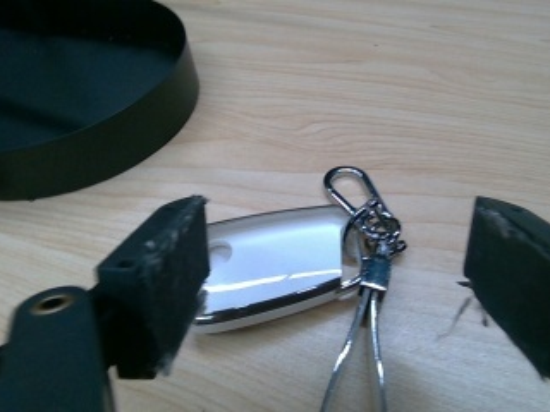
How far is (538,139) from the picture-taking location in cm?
18.2

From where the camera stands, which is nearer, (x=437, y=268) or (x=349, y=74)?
(x=437, y=268)

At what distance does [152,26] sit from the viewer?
0.258 m

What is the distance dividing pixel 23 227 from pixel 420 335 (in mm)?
173

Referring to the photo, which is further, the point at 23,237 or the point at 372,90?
the point at 372,90

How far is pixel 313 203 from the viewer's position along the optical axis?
0.554 ft

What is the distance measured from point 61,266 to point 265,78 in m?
0.154

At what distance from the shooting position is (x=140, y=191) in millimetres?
183

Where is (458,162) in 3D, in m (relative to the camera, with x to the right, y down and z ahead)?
(0.090, -0.022, 0.177)

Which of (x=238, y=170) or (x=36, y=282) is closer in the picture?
(x=36, y=282)

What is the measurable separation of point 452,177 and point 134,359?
0.154m

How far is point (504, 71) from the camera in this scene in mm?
223

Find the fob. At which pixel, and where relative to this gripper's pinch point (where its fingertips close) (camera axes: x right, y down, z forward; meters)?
(277, 265), offset (-0.017, 0.015, 0.024)

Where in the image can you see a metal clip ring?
(351, 182)

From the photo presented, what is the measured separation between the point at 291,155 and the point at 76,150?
9.7 centimetres

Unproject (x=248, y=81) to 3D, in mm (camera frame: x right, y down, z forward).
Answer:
(-16, -78, 236)

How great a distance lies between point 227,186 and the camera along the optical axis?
0.180 meters

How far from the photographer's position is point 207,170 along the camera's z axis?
188mm

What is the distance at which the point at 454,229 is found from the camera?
0.152m
